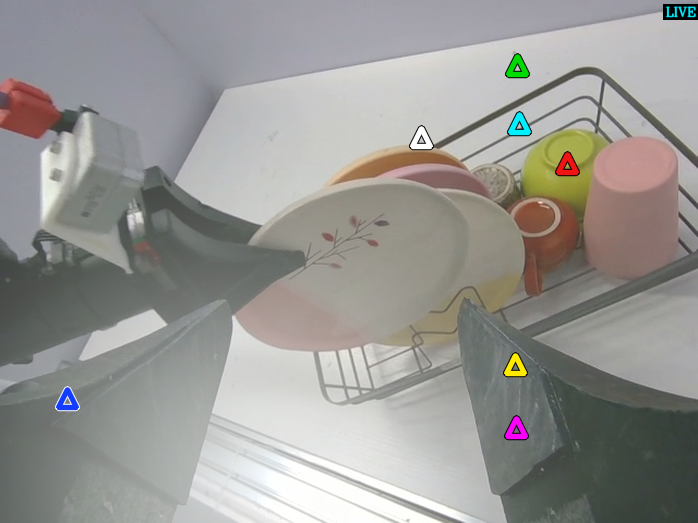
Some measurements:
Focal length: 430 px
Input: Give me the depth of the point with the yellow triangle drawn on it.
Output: around 9.4 centimetres
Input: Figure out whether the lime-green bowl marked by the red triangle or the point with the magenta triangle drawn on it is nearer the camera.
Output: the point with the magenta triangle drawn on it
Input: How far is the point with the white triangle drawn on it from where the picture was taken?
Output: around 69.0 centimetres
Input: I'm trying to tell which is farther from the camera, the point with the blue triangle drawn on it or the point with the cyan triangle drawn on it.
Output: the point with the cyan triangle drawn on it
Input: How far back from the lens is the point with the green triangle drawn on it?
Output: around 66.9 centimetres
